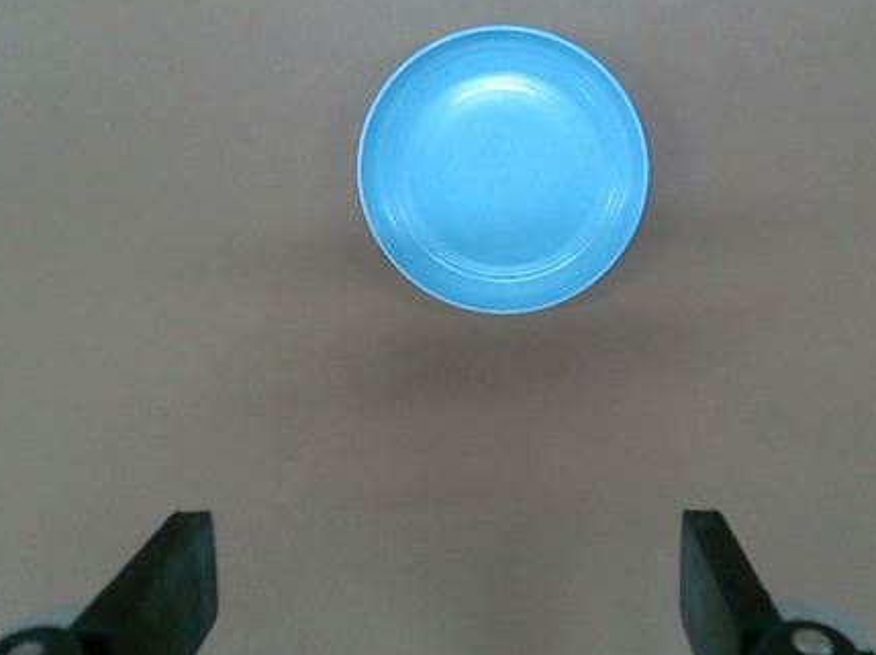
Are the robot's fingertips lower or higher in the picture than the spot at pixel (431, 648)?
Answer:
higher
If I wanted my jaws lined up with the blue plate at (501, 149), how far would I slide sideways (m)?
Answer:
right by 0.010
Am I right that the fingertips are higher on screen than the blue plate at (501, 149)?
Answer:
no
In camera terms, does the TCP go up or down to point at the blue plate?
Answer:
up
